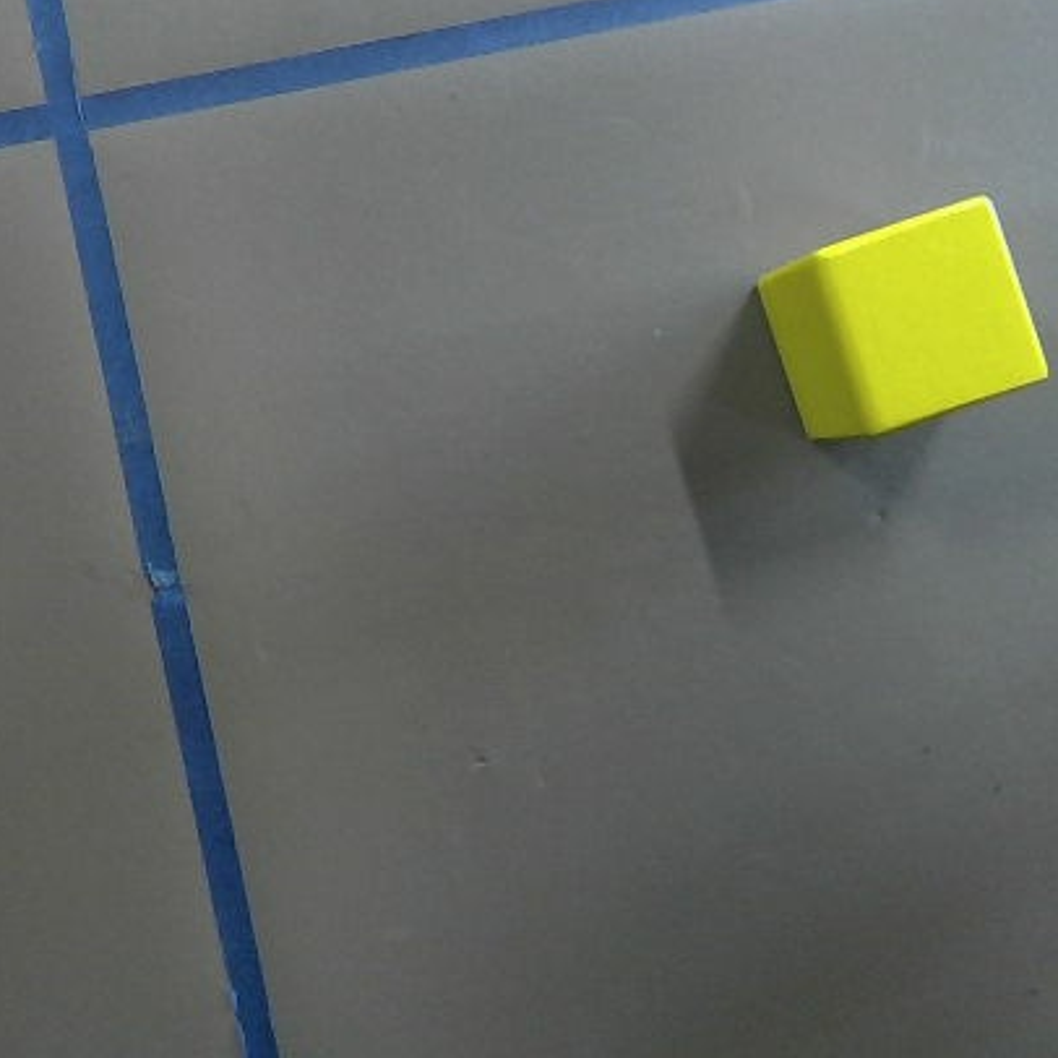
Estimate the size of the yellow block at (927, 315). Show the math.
Real span ≈ 6.2 cm
Endpoints: (785, 363), (1020, 284)
Span in the image = √((1020 - 785)² + (363 - 284)²) = 248 px
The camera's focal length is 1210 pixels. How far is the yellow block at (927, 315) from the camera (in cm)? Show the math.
Depth = focal length × real span / span in the image = 1210 × 6.2 / 248 = 30.2 cm
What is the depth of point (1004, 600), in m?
0.35
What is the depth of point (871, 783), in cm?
35.0
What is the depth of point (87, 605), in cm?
33.7
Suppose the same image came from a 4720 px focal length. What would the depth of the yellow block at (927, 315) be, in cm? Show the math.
Depth = focal length × real span / span in the image = 4720 × 6.2 / 248 = 118.0 cm
